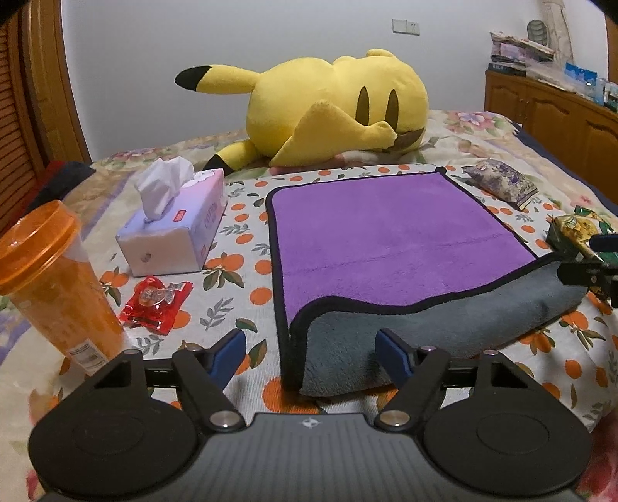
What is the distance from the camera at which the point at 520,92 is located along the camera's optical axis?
1.087 metres

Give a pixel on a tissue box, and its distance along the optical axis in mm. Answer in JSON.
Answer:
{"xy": [178, 228], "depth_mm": 252}

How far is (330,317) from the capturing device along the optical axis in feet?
0.580

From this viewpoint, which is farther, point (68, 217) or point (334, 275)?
point (334, 275)

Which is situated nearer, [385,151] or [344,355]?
[344,355]

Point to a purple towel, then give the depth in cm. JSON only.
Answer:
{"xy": [386, 236], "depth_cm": 30.6}

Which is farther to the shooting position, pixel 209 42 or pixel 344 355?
pixel 209 42

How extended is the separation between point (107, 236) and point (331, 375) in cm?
41.2

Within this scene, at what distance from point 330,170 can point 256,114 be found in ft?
0.614

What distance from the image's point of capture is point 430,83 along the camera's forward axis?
138.0 cm

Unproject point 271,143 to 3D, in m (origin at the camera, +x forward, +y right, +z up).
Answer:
(0.517, -0.079, 0.242)

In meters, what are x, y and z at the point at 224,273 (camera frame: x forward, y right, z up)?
(0.280, -0.088, -0.005)

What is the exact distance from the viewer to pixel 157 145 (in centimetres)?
141.8

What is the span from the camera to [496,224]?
0.316 meters

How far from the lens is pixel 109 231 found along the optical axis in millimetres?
387

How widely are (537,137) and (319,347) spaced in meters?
1.733

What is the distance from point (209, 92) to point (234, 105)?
108.5 centimetres

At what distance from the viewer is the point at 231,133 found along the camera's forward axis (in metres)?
0.793

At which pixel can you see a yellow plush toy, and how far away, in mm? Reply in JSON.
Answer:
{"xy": [332, 108], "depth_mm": 411}

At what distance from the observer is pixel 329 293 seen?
246 mm
